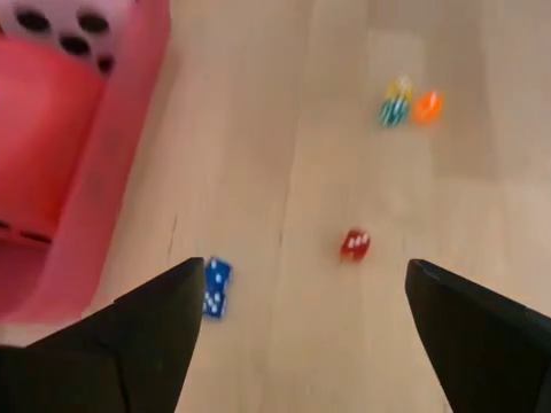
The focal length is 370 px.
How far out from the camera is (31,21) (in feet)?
0.683

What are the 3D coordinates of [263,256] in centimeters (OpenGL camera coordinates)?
(-0.7, -2.9, -21.5)

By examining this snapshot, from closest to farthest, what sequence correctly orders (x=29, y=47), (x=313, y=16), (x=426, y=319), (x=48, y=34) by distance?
(x=426, y=319) < (x=29, y=47) < (x=48, y=34) < (x=313, y=16)

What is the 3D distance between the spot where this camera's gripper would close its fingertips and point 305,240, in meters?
0.112

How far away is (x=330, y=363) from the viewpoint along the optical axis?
7.66 inches

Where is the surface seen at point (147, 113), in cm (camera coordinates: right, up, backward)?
(-8.6, 6.3, -24.8)

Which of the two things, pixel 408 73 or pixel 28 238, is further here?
pixel 408 73

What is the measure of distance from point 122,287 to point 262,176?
0.344 ft

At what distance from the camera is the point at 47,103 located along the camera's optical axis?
148 mm

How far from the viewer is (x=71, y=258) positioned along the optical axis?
6.10 inches

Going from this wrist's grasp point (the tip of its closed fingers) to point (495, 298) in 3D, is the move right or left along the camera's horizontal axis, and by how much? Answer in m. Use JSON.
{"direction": "right", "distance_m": 0.039}

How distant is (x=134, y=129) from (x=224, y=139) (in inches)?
2.20

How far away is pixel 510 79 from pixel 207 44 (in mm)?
235

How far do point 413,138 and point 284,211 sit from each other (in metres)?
0.108

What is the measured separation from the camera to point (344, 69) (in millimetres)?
281

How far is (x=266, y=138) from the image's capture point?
0.816ft

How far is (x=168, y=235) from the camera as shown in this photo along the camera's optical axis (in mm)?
215

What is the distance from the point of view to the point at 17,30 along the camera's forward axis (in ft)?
0.697

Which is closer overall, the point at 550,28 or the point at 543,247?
the point at 543,247

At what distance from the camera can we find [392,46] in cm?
29.4

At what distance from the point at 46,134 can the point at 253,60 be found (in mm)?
172

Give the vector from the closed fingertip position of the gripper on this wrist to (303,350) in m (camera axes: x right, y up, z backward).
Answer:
(0.007, -0.056, -0.086)

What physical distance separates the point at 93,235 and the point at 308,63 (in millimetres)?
195

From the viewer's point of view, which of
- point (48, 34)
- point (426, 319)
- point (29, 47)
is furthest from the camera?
point (48, 34)

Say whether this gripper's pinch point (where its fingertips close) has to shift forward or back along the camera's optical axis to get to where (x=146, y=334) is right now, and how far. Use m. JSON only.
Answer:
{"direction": "back", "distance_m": 0.042}

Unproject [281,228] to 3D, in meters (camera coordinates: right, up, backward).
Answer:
(0.004, -0.013, -0.223)
